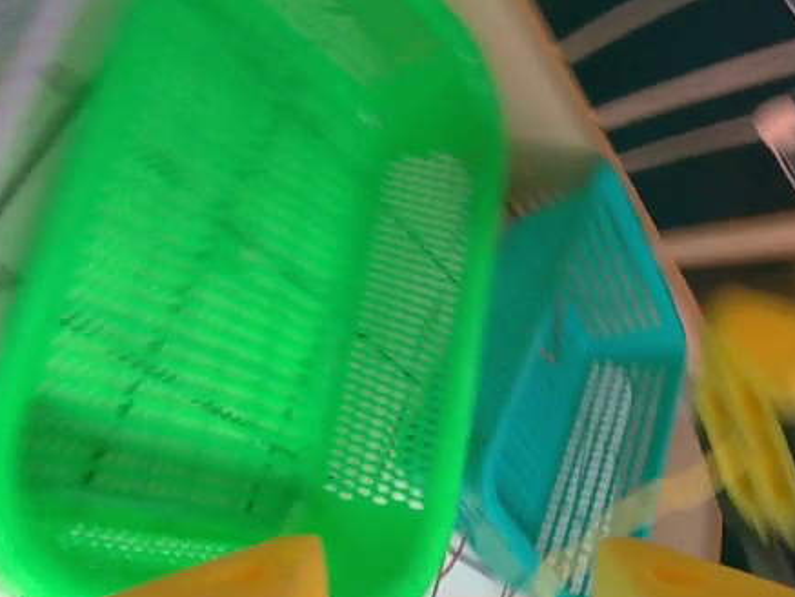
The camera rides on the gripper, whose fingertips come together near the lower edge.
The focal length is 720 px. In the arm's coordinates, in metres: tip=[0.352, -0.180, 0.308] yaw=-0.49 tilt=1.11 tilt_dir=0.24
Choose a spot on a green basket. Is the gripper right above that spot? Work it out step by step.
Green basket: pixel (241, 354)
Spot straight below the gripper: left of the picture
Offset right in the picture ≈ 0.197 m
Offset up in the picture ≈ 0.066 m
Picture right, in the arm's axes = (cos(yaw), sin(yaw)) = (cos(-0.49), sin(-0.49)) = (0.882, -0.471)
Picture up, in the arm's axes = (-sin(yaw), cos(yaw)) = (0.471, 0.882)
Move = offset right × picture right + offset up × picture up = 0.197 × (0.882, -0.471) + 0.066 × (0.471, 0.882) = (0.205, -0.035) m
Goal = tip + move = (0.352, -0.180) + (0.205, -0.035) = (0.557, -0.215) m
Distance to move = √(0.205² + (-0.035)²) = 0.208 m
Lined up (within 0.02 m)? 0.208 ≥ 0.02, so no
